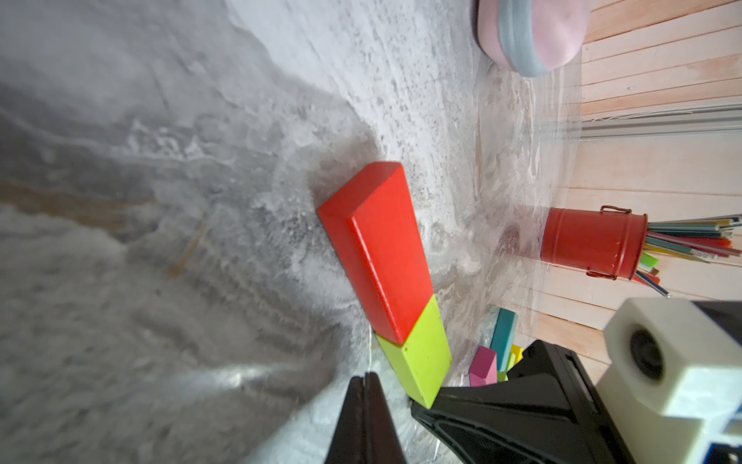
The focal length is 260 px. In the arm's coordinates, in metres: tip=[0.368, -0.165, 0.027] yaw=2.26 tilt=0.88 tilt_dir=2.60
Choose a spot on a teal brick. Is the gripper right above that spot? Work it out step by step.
Teal brick: at (504, 336)
Going straight down, the gripper lands at: (343, 370)
Offset right in the picture ≈ 0.220 m
Offset up in the picture ≈ -0.083 m (measured in the arm's xy plane; from this camera angle, the point appears above the landing spot)
Picture right, in the arm's axes = (cos(yaw), sin(yaw)) = (cos(2.26), sin(2.26)) = (-0.636, 0.772)
Picture up, in the arm's axes = (-sin(yaw), cos(yaw)) = (-0.772, -0.636)
Move = offset right * picture right + offset up * picture up = 0.220 * (-0.636, 0.772) + (-0.083) * (-0.772, -0.636) = (-0.076, 0.223) m
New position = tip + move = (0.368, -0.165) + (-0.076, 0.223) = (0.292, 0.058) m
Distance to move = sqrt((-0.076)^2 + 0.223^2) = 0.236 m
Lined up (within 0.02 m)? 0.236 >= 0.02, so no
